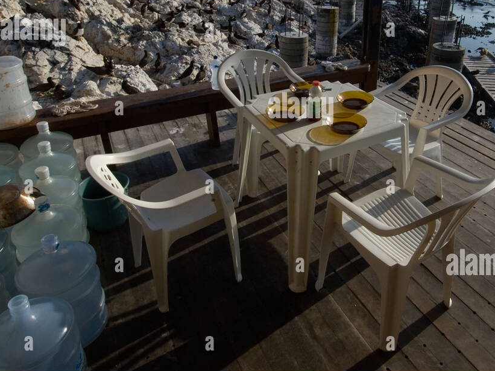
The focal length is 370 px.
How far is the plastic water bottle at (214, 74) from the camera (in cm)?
380.2
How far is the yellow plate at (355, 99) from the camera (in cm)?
299.4
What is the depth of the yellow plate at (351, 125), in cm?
256.2
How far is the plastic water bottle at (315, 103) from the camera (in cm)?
268.9
